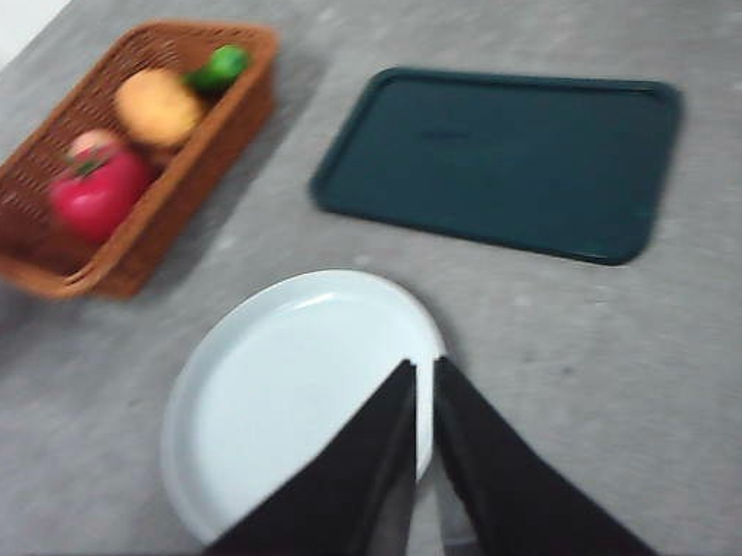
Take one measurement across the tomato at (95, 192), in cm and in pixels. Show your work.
Real span ≈ 7.7 cm
Edge pixels: (67, 225), (131, 151)
Span in the image = √((131 − 67)² + (225 − 151)²) = 98 px
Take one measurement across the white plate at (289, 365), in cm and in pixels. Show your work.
Real span ≈ 18.6 cm
Edge pixels: (163, 437), (442, 350)
Span in the image = √((442 − 163)² + (437 − 350)²) = 292 px
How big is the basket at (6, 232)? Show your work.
Real span ≈ 28.6 cm
Edge pixels: (18, 286), (249, 25)
Span in the image = √((249 − 18)² + (286 − 25)²) = 349 px
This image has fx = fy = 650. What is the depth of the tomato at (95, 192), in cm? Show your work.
Depth = focal length × real span / span in the image = 650 × 7.7 / 98 = 51.1 cm
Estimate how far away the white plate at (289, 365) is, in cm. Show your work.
Depth = focal length × real span / span in the image = 650 × 18.6 / 292 = 41.4 cm
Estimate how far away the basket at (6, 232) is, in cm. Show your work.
Depth = focal length × real span / span in the image = 650 × 28.6 / 349 = 53.3 cm
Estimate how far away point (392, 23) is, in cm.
64.4
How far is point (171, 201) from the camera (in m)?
0.520
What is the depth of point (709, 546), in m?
0.315
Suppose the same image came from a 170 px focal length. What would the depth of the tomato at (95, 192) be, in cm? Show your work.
Depth = focal length × real span / span in the image = 170 × 7.7 / 98 = 13.4 cm
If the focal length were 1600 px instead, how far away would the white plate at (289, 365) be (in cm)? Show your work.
Depth = focal length × real span / span in the image = 1600 × 18.6 / 292 = 101.9 cm
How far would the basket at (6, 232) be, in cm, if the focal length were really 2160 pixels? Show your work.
Depth = focal length × real span / span in the image = 2160 × 28.6 / 349 = 177.0 cm
